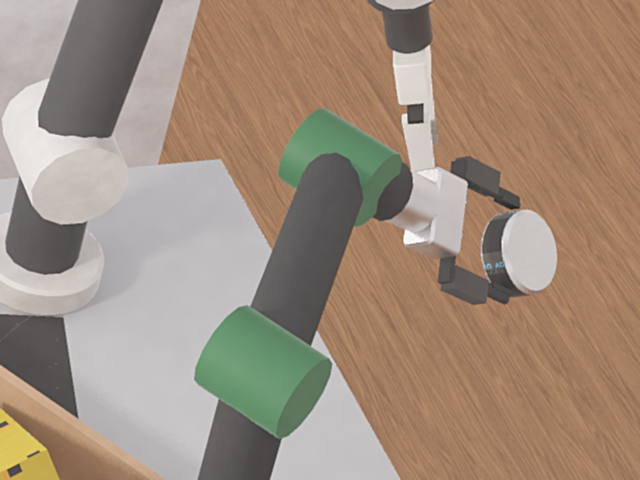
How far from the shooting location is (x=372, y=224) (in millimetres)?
4693

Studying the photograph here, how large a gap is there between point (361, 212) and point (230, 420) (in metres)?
0.331

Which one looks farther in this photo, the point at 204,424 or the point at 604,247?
the point at 604,247

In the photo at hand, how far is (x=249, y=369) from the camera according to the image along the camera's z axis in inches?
94.34

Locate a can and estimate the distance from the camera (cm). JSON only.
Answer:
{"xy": [519, 252], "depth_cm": 287.2}

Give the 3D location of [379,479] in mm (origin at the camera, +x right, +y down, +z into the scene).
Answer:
(61, 244, 2971)

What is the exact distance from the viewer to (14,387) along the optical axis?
2.842 metres

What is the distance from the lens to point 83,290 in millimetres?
3035

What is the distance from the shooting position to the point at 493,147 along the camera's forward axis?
16.149 ft

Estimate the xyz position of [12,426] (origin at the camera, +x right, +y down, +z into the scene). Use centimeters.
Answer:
(-29.0, 17.6, 275.3)

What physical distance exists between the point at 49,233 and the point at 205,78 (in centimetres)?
190.4

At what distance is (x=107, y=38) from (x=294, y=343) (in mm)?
548

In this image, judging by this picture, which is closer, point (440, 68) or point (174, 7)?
point (174, 7)

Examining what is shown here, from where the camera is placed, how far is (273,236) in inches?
181.57

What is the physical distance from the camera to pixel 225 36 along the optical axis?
4980 millimetres

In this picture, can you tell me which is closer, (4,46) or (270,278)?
(270,278)

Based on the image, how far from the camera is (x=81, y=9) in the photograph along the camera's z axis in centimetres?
284.7

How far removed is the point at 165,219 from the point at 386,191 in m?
0.533
